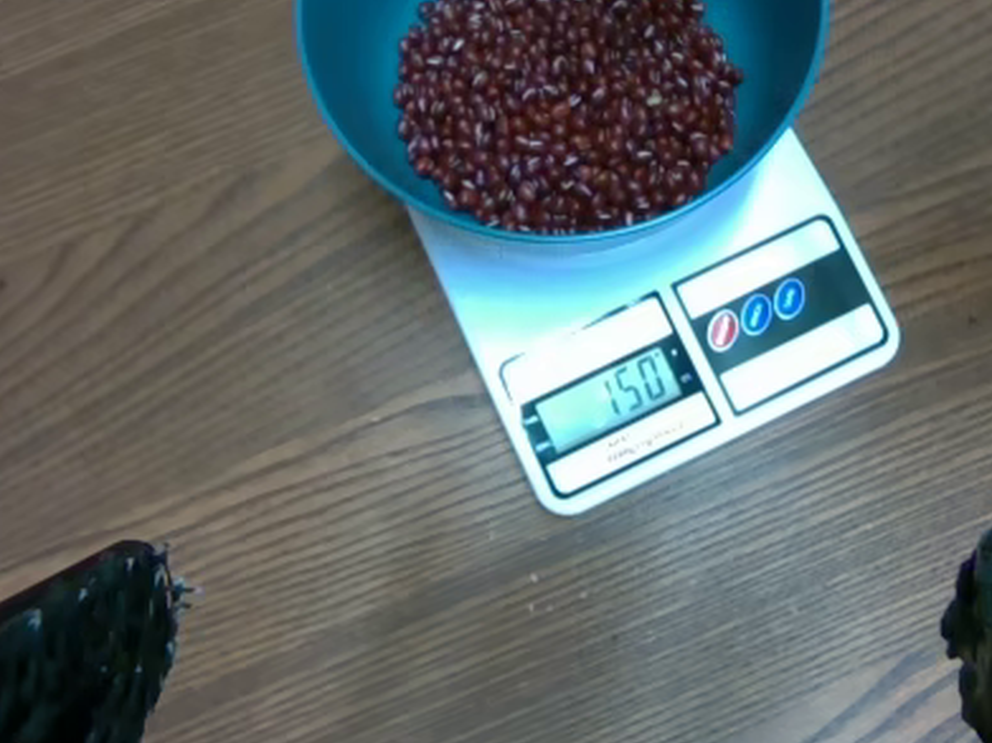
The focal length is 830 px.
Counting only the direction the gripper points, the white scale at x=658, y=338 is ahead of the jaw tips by 8.1 inches.
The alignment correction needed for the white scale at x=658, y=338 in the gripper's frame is 1.3 inches to the right and 3.1 inches down.
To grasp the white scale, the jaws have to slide right.
